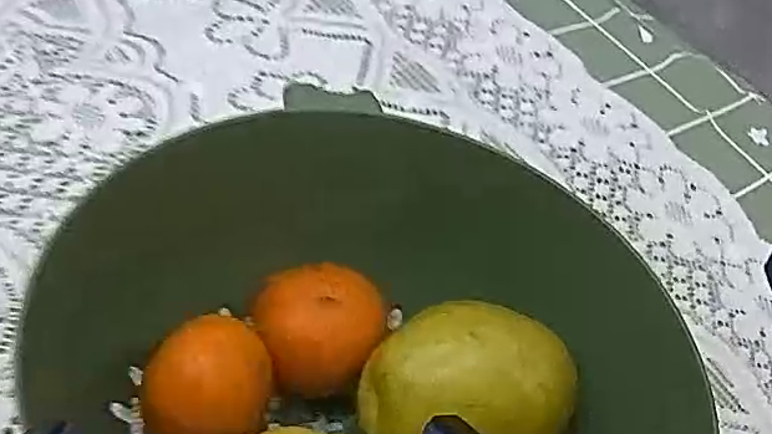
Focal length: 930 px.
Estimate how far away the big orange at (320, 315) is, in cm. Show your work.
True span: about 4.4 cm
Endpoints: (300, 266), (349, 386)
Span in pixels = sqrt((349 - 300)^2 + (386 - 266)^2) = 130 px
Distance = focal length * true span / span in pixels = 930 * 4.4 / 130 = 31.5 cm
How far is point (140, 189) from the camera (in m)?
0.284
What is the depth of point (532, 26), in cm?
52.2
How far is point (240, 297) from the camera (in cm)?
33.3
